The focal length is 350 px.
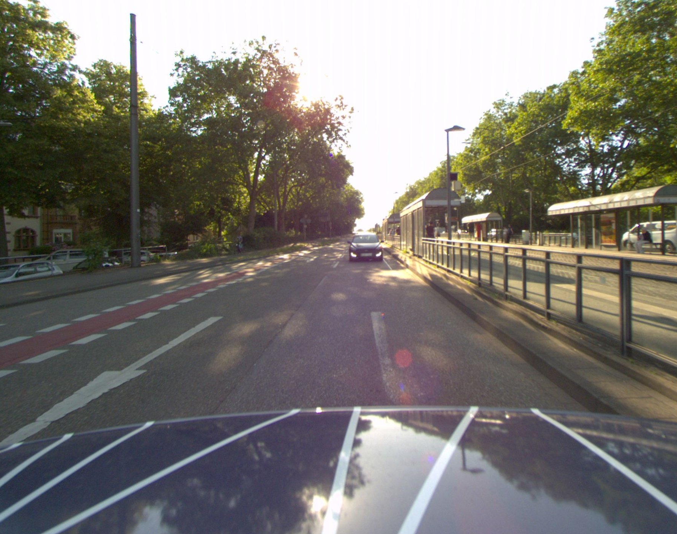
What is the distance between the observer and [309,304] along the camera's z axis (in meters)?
8.33

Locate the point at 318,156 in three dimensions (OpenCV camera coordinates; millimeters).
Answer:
(-1859, -11087, 33777)

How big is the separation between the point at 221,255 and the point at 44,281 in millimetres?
12228

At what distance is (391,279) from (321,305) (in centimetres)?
436

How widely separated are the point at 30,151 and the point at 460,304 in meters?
22.5

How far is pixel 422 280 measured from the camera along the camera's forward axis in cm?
1069

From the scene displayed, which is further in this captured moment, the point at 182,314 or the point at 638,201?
the point at 638,201

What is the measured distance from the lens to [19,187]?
18811 millimetres

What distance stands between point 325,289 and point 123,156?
19077 mm

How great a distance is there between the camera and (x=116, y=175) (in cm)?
2389

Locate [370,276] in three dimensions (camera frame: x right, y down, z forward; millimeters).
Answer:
(1239, 316, 12872)

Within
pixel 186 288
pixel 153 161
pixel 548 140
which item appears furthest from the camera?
pixel 548 140

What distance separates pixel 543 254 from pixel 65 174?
31.8 m

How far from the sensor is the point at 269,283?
11.9 meters

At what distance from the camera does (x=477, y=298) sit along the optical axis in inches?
282

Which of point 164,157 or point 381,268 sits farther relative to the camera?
point 164,157

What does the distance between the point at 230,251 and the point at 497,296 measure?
23.6 meters

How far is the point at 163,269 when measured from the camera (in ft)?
56.5

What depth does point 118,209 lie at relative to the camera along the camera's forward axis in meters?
27.6

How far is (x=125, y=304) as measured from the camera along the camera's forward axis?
9429 millimetres

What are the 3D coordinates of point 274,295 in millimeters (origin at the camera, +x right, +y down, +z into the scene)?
(-1696, 743, 9723)

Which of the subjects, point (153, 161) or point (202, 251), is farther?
point (153, 161)

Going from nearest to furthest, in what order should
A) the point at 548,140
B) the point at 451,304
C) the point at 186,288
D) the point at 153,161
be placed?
the point at 451,304, the point at 186,288, the point at 153,161, the point at 548,140
